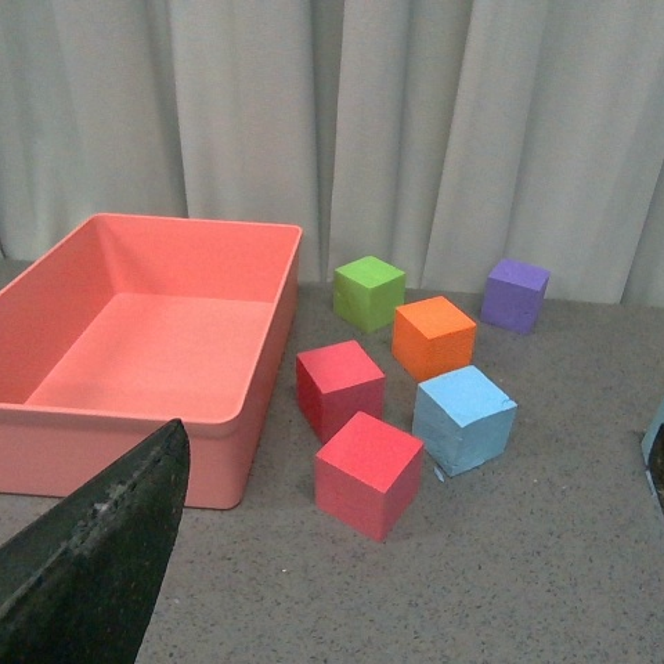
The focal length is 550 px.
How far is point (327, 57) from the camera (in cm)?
60.5
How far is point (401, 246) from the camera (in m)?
0.719
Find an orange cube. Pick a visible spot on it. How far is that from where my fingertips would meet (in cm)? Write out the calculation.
Where the fingertips would meet: at (420, 440), depth ≈ 10.2 cm
Orange cube: at (435, 335), depth ≈ 53.4 cm
Ahead = object depth - fingertip depth = 53.4 - 10.2 = 43.2 cm
Right of the fingertips ≈ 5.8 cm
Down from the fingertips ≈ -2.3 cm
Distance = √(ahead² + right² + down²) = √(43.2² + 5.8² + (-2.3)²) = 43.6 cm
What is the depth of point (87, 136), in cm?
63.5
